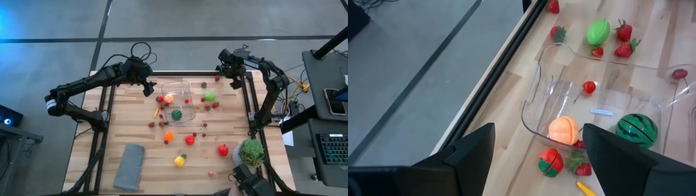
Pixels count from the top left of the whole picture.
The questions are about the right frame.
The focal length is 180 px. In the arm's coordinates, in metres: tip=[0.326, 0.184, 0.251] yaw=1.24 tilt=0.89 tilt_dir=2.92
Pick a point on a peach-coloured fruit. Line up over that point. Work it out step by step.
Peach-coloured fruit: at (564, 130)
Going straight down, the gripper lands at: (547, 176)
Offset right in the image: about 0.033 m
Offset up in the image: about 0.070 m
Image right, in the arm's axes = (cos(yaw), sin(yaw)) = (cos(1.24), sin(1.24)) = (0.325, 0.946)
Image up, in the arm's axes = (-sin(yaw), cos(yaw)) = (-0.946, 0.325)
Move = offset right * image right + offset up * image up = 0.033 * (0.325, 0.946) + 0.070 * (-0.946, 0.325) = (-0.055, 0.054) m
Target = tip + move = (0.326, 0.184) + (-0.055, 0.054) = (0.271, 0.238) m
Distance to move = sqrt((-0.055)^2 + 0.054^2) = 0.077 m
Lined up before the move (within 0.02 m)? 0.077 >= 0.02, so no
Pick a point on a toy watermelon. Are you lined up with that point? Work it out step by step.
Toy watermelon: at (636, 129)
Going straight down, the gripper lands at: (547, 176)
Offset right in the image: about 0.147 m
Offset up in the image: about 0.062 m
Image right, in the arm's axes = (cos(yaw), sin(yaw)) = (cos(1.24), sin(1.24)) = (0.325, 0.946)
Image up, in the arm's axes = (-sin(yaw), cos(yaw)) = (-0.946, 0.325)
Move = offset right * image right + offset up * image up = 0.147 * (0.325, 0.946) + 0.062 * (-0.946, 0.325) = (-0.011, 0.159) m
Target = tip + move = (0.326, 0.184) + (-0.011, 0.159) = (0.315, 0.343) m
Distance to move = sqrt((-0.011)^2 + 0.159^2) = 0.159 m
Lined up (within 0.02 m)? 0.159 >= 0.02, so no
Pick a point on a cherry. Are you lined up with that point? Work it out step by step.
Cherry: at (588, 87)
Going straight down, the gripper lands at: (547, 176)
Offset right in the image: about 0.096 m
Offset up in the image: about 0.169 m
Image right, in the arm's axes = (cos(yaw), sin(yaw)) = (cos(1.24), sin(1.24)) = (0.325, 0.946)
Image up, in the arm's axes = (-sin(yaw), cos(yaw)) = (-0.946, 0.325)
Move = offset right * image right + offset up * image up = 0.096 * (0.325, 0.946) + 0.169 * (-0.946, 0.325) = (-0.129, 0.146) m
Target = tip + move = (0.326, 0.184) + (-0.129, 0.146) = (0.197, 0.330) m
Distance to move = sqrt((-0.129)^2 + 0.146^2) = 0.195 m
Lined up (within 0.02 m)? 0.195 >= 0.02, so no
